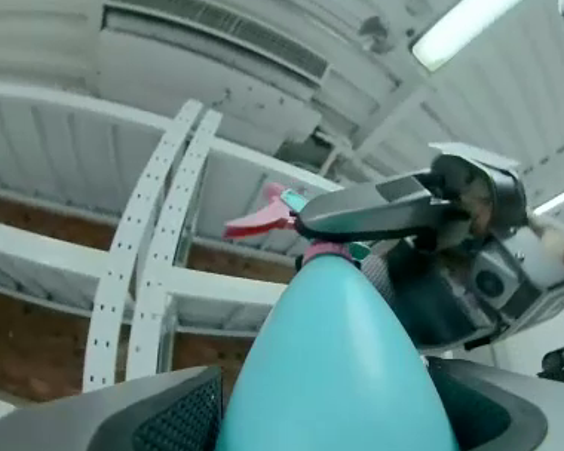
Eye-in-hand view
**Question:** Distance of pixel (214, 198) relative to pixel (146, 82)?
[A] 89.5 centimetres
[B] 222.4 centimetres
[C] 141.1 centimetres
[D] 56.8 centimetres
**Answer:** A

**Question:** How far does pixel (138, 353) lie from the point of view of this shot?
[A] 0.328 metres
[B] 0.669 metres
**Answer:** A

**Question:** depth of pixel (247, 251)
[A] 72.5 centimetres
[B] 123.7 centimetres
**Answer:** B

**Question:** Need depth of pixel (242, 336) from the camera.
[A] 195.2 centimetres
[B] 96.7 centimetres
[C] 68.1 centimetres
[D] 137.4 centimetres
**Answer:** B

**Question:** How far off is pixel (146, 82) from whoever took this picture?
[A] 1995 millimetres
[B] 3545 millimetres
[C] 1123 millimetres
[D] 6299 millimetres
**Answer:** C

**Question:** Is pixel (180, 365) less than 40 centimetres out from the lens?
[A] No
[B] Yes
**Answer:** A

